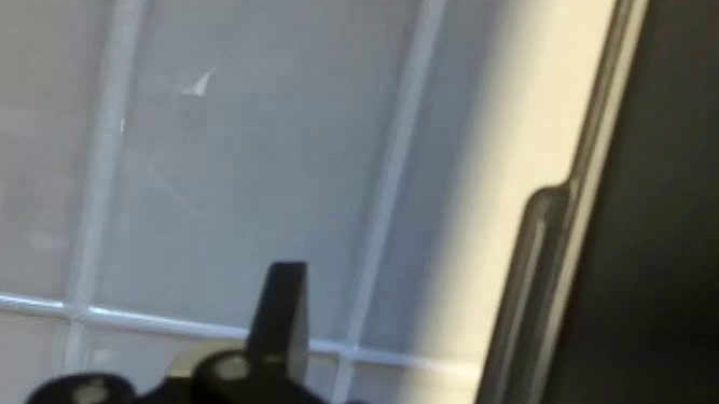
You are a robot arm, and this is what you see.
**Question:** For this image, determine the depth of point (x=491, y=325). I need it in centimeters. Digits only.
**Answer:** 32.2

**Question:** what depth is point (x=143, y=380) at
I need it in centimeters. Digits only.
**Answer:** 29.8

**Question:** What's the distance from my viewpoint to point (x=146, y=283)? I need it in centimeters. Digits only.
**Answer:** 29.0

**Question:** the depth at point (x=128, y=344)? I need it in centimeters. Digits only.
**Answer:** 29.4

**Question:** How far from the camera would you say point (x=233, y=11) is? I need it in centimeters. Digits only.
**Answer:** 27.5

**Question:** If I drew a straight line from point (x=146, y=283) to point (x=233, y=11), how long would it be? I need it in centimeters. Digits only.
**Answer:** 10.3

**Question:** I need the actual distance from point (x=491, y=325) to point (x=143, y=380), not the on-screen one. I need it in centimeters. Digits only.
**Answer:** 13.8

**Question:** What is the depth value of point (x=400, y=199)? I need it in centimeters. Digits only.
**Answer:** 30.2

